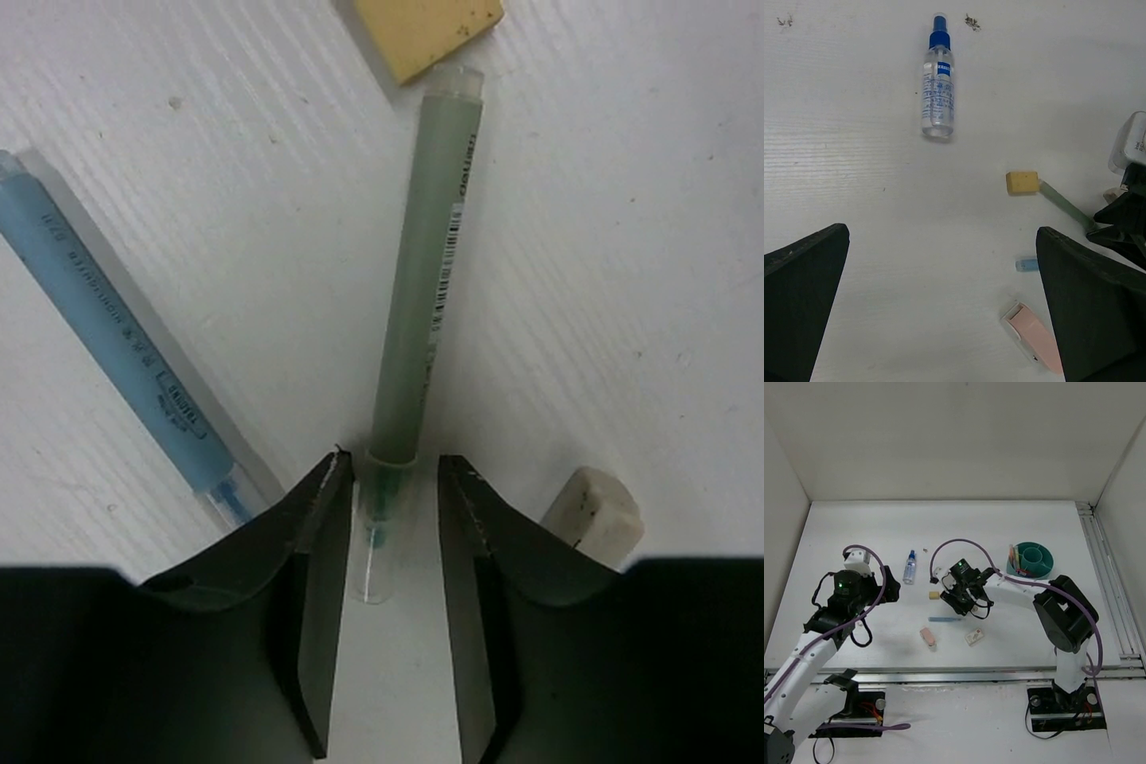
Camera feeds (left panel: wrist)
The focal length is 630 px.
measured distance the grey-green pen @ 422,272 to point 739,391 = 7.8 cm
point 743,130 to point 126,130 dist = 12.1 cm
the grey-green pen @ 422,272 depth value = 12.5 cm
3D distance between point 560,224 and point 215,278 = 7.3 cm
point 739,391 depth from viewpoint = 13.9 cm
deeper object, point 215,278 vs point 751,657 = point 215,278
